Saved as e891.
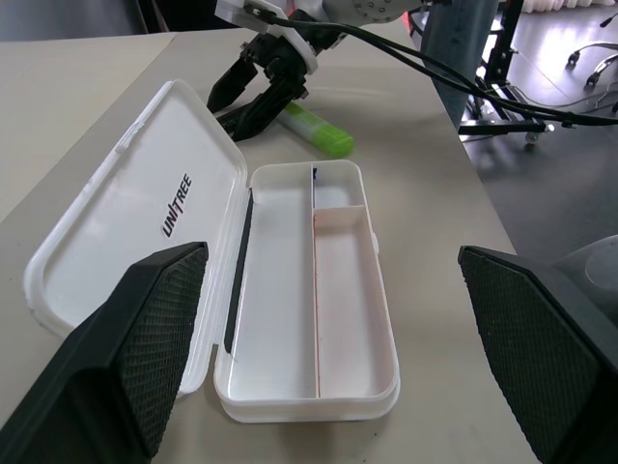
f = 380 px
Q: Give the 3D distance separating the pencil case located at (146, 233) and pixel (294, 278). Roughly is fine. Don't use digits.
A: nine centimetres
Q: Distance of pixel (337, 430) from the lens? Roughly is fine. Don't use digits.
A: seventeen centimetres
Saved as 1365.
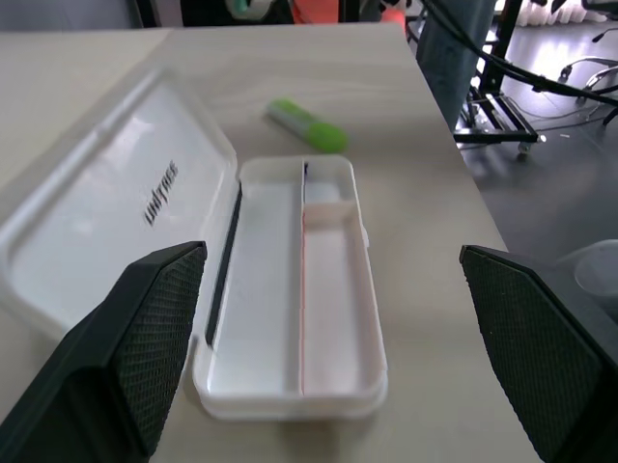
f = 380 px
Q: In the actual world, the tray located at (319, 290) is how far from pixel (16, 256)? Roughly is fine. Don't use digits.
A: fourteen centimetres
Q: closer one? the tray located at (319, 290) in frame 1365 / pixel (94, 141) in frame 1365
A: pixel (94, 141) in frame 1365
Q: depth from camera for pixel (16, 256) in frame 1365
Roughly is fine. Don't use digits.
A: twelve centimetres
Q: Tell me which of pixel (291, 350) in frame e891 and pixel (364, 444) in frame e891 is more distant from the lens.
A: pixel (291, 350) in frame e891
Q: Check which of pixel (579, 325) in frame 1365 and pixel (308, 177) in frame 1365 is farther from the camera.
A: pixel (308, 177) in frame 1365
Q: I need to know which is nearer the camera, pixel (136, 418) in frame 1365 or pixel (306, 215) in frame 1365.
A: pixel (136, 418) in frame 1365
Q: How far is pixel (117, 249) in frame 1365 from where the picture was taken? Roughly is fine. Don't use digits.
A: sixteen centimetres
